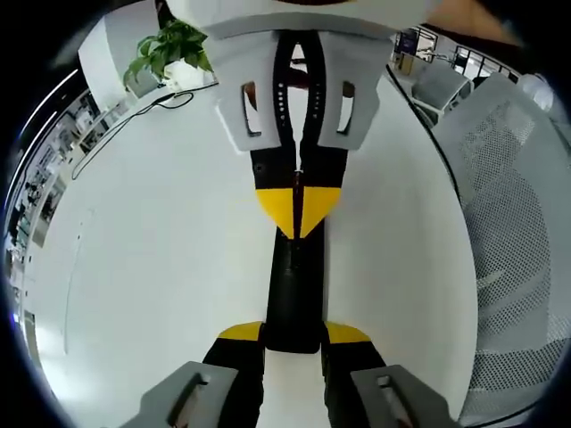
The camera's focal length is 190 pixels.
distance from camera to the long black remote control at (293,294)? Give it in millimeters. Roughly is fine. Leave out the unit.
124
I want to know how far the white desk at (161,267) is from the camera. Give it in millimeters. Roughly is fine. Leave out the unit.
145
Quick sanity check: the surface at (206,152) more than 160 mm out from the camera? (Y/N)
Y
What depth does the camera see the surface at (425,89) at? Give it in millimeters. Roughly is fine. Leave out the unit.
754
Work out how far the surface at (177,121) is from the camera's viewpoint. Give it in millimeters. Roughly is fine. Leave out the unit.
286
What's the front-to-back distance from the surface at (153,213) to the surface at (205,109), relative to the camera? Give it in millimeters. Roughly is fine. Leave out the unit.
120
At what distance from the camera does the surface at (310,203) appear? Give it in millimeters. Roughly is fine. Leave out the unit.
106
